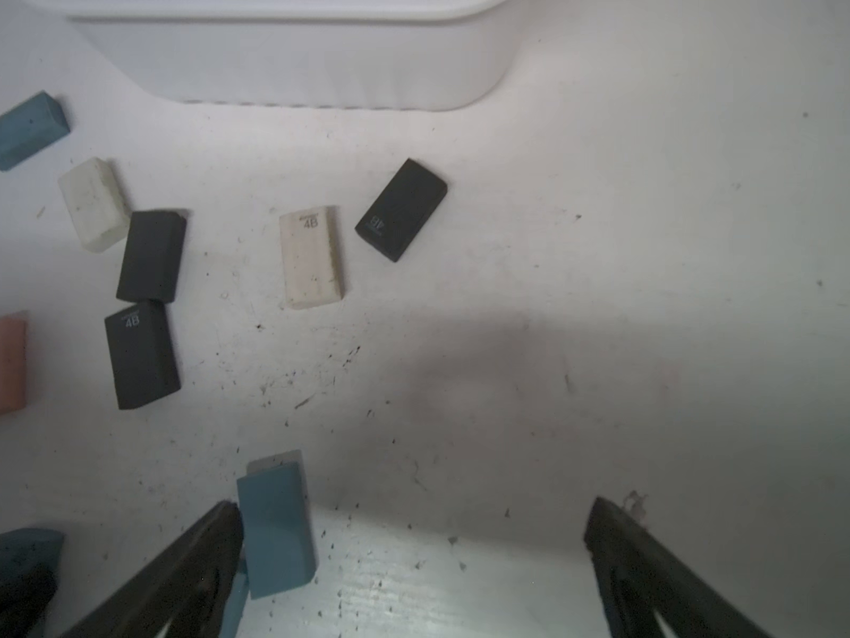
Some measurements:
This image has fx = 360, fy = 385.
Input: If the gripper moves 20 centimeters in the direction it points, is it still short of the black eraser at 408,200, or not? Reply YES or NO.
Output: NO
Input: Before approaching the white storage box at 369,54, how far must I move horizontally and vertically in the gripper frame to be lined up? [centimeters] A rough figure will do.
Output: Move 2 centimeters left and 11 centimeters up.
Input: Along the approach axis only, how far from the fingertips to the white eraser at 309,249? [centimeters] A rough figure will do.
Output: Roughly 11 centimeters ahead of the tips.
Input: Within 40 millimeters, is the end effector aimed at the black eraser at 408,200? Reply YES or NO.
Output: NO
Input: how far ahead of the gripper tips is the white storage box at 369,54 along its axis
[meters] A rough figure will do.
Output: Something like 0.12 meters.
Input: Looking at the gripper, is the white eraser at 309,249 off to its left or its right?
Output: The answer is left.
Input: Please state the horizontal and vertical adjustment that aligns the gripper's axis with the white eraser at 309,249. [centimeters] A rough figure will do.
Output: Move the gripper 5 centimeters left and 4 centimeters up.
